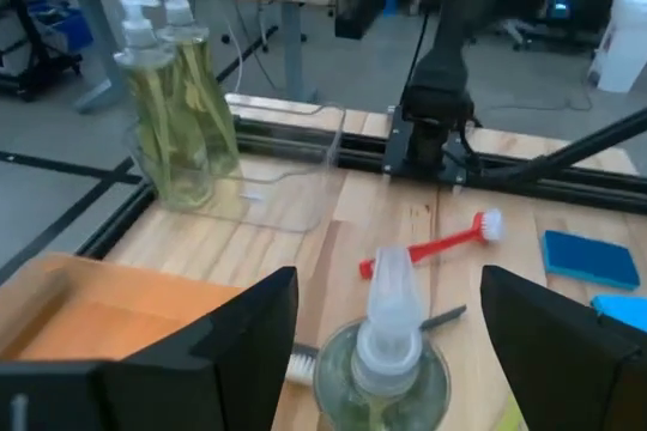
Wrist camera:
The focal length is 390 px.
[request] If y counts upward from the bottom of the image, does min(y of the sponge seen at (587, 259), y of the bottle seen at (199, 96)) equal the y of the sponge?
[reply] yes
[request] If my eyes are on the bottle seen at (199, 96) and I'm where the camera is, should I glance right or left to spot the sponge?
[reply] right
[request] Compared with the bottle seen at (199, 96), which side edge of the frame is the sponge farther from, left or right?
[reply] left
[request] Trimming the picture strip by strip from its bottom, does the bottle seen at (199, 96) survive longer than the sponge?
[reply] yes
